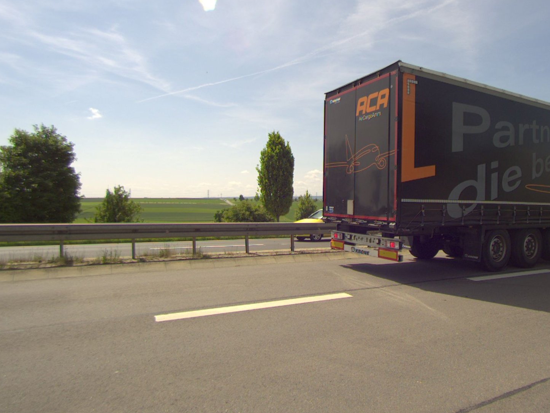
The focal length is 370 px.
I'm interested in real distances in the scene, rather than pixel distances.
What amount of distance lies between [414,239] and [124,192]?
35144mm

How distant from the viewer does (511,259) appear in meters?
8.77

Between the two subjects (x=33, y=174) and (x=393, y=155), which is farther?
(x=33, y=174)

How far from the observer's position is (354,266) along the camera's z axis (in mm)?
8209

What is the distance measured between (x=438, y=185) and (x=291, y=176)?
21848 mm

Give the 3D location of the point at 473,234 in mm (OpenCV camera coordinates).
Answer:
(4423, 608, 7991)

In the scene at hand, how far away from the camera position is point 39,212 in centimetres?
3400

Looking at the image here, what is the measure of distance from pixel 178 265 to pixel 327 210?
350cm

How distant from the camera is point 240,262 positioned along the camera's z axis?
8.63 m

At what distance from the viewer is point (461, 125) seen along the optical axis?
741 centimetres

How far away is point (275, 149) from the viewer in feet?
91.3

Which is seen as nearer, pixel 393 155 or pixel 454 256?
pixel 393 155

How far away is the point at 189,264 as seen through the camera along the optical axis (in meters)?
8.20

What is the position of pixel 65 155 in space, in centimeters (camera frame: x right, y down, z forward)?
(-1927, -459, 3637)

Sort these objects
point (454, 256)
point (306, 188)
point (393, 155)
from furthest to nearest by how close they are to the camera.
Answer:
point (306, 188) → point (454, 256) → point (393, 155)

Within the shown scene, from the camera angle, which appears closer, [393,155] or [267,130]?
[393,155]

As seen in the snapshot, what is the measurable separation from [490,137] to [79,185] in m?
38.1

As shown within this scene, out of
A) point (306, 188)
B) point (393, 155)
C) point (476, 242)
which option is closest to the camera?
point (393, 155)

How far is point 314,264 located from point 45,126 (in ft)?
119

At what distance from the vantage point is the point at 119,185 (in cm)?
3959

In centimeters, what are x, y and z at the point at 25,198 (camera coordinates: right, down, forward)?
(-2109, -71, 3385)

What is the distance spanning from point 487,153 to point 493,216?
134 centimetres

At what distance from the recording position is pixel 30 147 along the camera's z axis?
35.2 m
